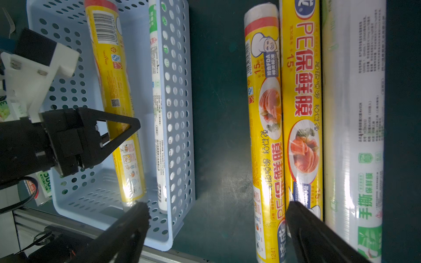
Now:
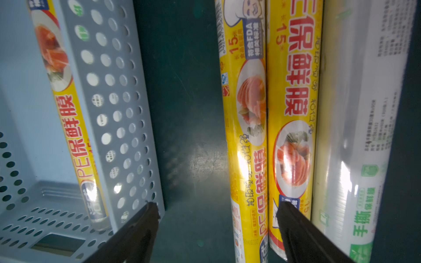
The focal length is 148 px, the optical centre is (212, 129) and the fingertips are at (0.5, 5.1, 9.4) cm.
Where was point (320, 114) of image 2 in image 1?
[324, 117]
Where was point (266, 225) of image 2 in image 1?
[283, 211]
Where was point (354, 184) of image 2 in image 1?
[354, 170]
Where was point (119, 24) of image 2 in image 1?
[182, 57]
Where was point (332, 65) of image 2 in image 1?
[329, 80]
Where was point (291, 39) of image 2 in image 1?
[297, 64]
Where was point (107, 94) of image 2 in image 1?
[173, 99]
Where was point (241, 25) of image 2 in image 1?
[263, 56]
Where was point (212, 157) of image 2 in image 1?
[238, 153]
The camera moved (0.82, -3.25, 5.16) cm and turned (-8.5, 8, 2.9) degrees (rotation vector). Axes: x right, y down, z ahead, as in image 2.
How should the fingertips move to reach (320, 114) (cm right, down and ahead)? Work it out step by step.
In image 1: (324, 117)
Lens distortion: small
Without the rotation = (324, 117) rotated by (8.5, -8, -2.9) degrees = (295, 92)
Shift in x = 295 - 320 = -25 px
Pixels from centre = 295 - 212 = 83 px
Depth = (focal length · move right - pixels from centre · move ahead) / shift = (148 · 0.82 - 83 · 5.16) / (-25) = (121.36 - 428.28) / (-25) = -306.92 / (-25) = 12.3 cm
Right of the camera ≈ 8.9 cm
Down from the camera ≈ -1.1 cm
From the fingertips = (right, down, depth) - fingertips = (8.9, -1.1, 12.3) - (0.5, 5.1, 9.4) = (8.4, -6.2, 2.9) cm
If I closed now, would that point be between the fingertips? no
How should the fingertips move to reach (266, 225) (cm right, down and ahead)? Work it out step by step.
In image 1: (283, 211)
Lens distortion: small
Without the rotation = (283, 211) rotated by (8.5, -8, -2.9) degrees = (258, 178)
Shift in y = 178 - 225 = -47 px
Pixels from centre = 178 - 129 = 49 px
Depth = (focal length · move down - pixels from centre · move ahead) / shift = (148 · (-3.25) - 49 · 5.16) / (-47) = (-481 - 252.84) / (-47) = -733.84 / (-47) = 15.6 cm
Right of the camera ≈ 5.7 cm
Down from the camera ≈ 9.5 cm
From the fingertips = (right, down, depth) - fingertips = (5.7, 9.5, 15.6) - (0.5, 5.1, 9.4) = (5.2, 4.4, 6.2) cm
If I closed now, would that point be between the fingertips? no
